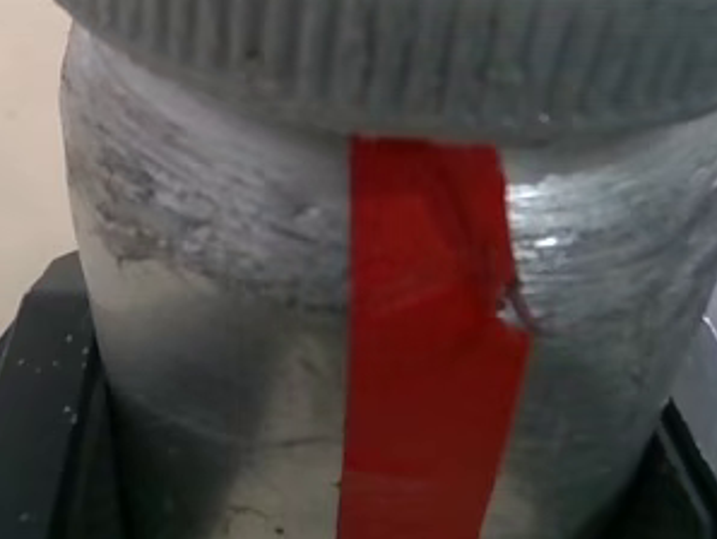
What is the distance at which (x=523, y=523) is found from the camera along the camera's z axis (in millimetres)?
64

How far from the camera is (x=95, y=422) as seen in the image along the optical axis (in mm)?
65

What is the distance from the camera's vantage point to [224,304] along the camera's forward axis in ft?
0.181

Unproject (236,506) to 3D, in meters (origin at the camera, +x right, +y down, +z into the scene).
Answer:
(-0.008, 0.016, 0.063)

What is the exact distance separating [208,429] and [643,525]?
31 mm

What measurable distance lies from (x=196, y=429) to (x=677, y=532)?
0.106ft

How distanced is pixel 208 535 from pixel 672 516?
3.1 cm

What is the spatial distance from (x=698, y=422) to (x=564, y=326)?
1.8 cm

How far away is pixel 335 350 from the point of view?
5.5 centimetres

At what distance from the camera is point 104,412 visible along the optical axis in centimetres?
6.8

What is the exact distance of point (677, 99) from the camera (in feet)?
0.173

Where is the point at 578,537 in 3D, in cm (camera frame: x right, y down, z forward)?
(1.5, 1.9, 6.9)

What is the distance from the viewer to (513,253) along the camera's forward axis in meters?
0.054

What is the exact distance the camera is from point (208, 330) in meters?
0.057
